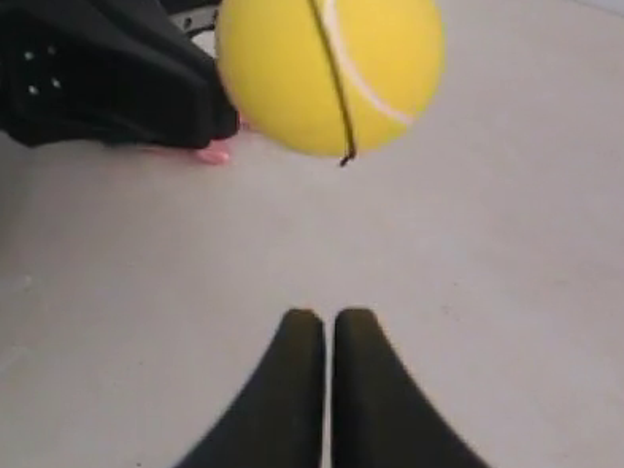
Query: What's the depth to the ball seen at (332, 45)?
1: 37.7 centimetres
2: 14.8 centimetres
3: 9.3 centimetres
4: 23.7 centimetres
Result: 2
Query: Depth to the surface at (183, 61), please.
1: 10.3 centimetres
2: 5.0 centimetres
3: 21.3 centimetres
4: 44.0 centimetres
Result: 3
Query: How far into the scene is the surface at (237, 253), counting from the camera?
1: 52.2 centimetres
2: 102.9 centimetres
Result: 1
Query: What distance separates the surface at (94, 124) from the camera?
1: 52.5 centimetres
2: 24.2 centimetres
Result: 2
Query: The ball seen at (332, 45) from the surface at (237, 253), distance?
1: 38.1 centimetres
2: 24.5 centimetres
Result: 1
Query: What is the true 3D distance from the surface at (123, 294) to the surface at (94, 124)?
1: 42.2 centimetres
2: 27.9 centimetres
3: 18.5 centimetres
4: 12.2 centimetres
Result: 2
